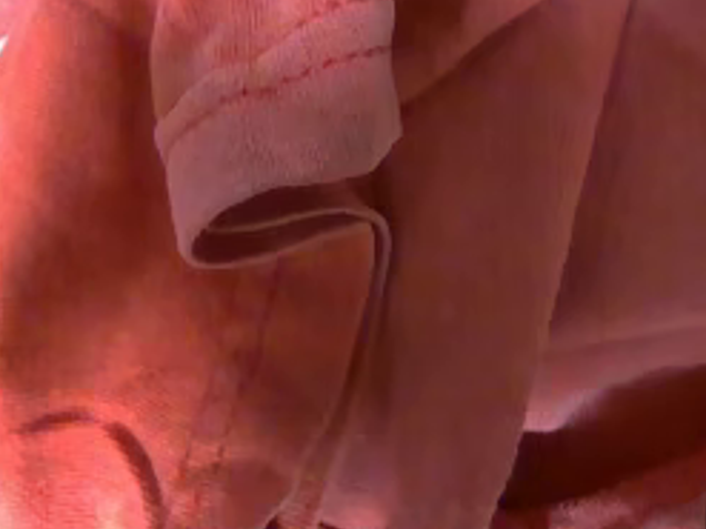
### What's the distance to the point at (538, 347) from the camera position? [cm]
approximately 13 cm

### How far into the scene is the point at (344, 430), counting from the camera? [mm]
approximately 127 mm

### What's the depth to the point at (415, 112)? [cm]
approximately 13 cm

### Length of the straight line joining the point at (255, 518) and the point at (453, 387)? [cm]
approximately 3 cm

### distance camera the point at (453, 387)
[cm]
approximately 12 cm

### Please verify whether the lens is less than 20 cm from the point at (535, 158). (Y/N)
Y

